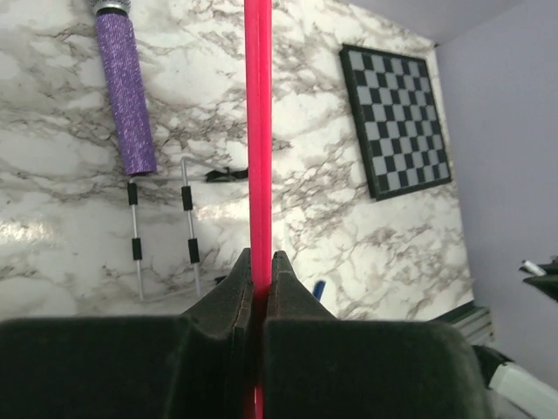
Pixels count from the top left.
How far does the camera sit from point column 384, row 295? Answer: approx. 67.6 centimeters
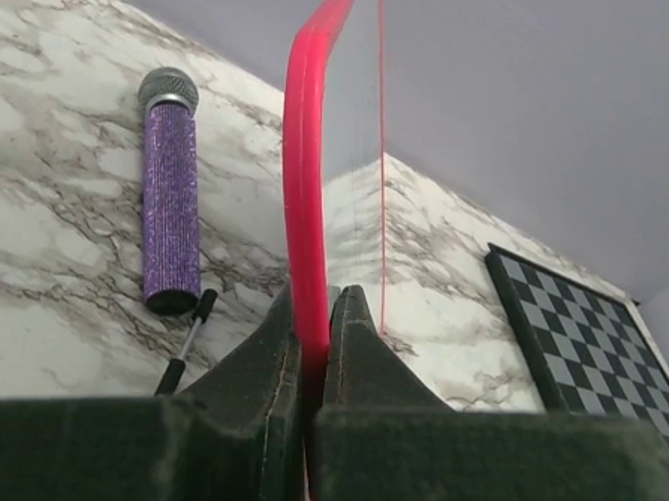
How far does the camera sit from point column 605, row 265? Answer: approx. 96.4 centimeters
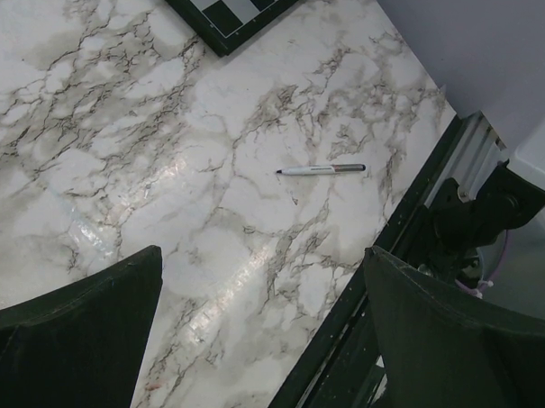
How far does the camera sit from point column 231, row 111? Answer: approx. 37.8 centimeters
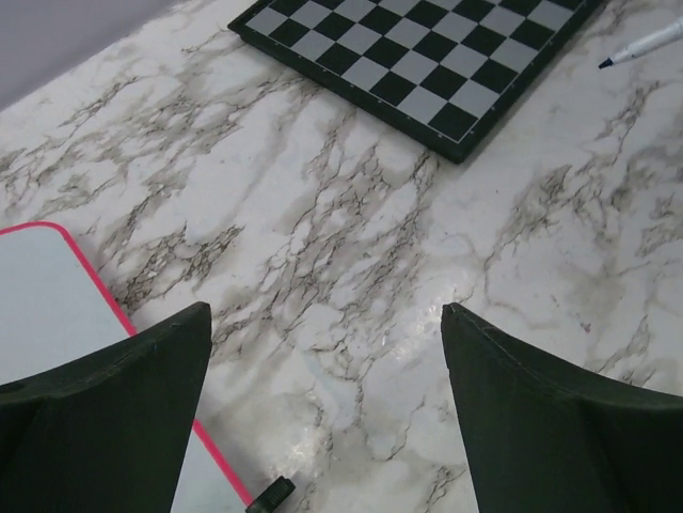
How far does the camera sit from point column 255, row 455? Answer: approx. 30.7 centimeters
